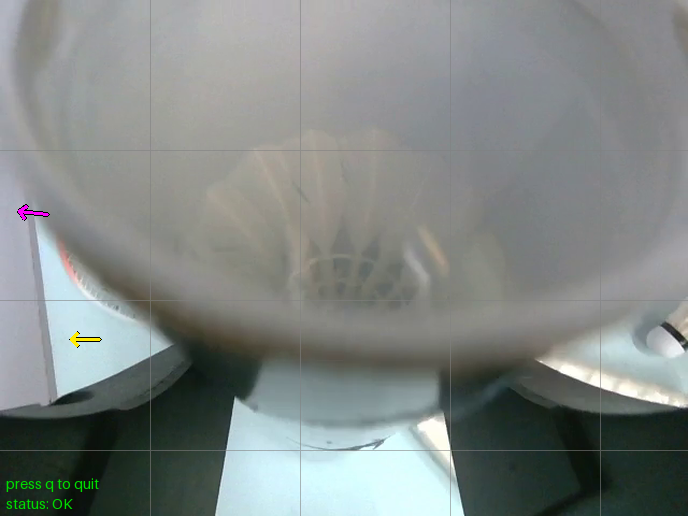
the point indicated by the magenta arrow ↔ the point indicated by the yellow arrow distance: 197 mm
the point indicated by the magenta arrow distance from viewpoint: 526 mm
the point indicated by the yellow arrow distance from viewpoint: 460 mm
